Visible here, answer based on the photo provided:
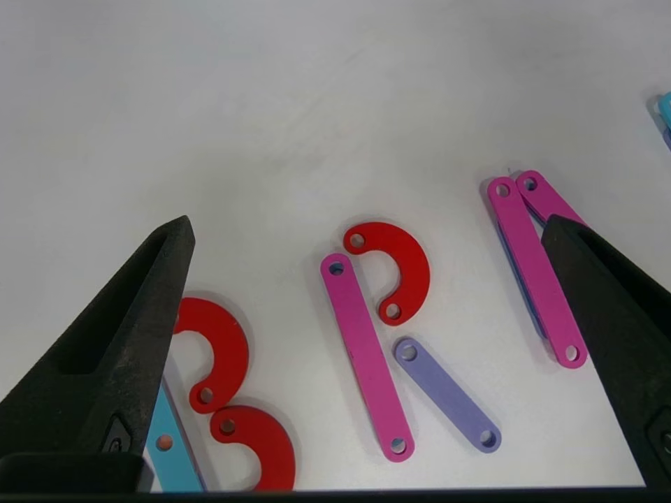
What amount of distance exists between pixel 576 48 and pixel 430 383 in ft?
0.872

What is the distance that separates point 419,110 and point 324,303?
0.491ft

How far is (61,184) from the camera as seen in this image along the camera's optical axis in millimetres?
292

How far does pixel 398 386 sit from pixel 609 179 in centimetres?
20.7

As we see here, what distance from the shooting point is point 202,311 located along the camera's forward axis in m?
0.276

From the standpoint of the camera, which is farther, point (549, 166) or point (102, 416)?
point (549, 166)

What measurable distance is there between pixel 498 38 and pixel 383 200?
153 millimetres

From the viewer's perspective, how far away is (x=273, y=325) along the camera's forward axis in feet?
0.933

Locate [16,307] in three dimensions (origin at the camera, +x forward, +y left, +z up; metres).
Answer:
(0.278, 0.198, -0.034)

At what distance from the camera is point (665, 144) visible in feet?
1.053

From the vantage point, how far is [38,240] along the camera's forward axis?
285mm

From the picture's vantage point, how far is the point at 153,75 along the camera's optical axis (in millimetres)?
308

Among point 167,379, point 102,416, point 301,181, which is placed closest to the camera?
point 102,416

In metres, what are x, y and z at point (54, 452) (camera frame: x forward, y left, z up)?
(0.061, 0.038, -0.028)

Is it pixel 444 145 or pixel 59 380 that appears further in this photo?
pixel 444 145

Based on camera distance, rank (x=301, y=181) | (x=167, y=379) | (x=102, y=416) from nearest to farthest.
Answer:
1. (x=102, y=416)
2. (x=167, y=379)
3. (x=301, y=181)

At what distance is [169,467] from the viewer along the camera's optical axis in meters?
0.257

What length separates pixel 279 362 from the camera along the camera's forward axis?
0.281 metres

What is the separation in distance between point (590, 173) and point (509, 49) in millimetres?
107

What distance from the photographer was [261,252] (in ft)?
0.956

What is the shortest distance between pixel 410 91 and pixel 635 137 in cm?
16.6

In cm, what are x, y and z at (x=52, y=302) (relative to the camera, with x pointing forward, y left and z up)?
(27.9, 17.6, -3.2)
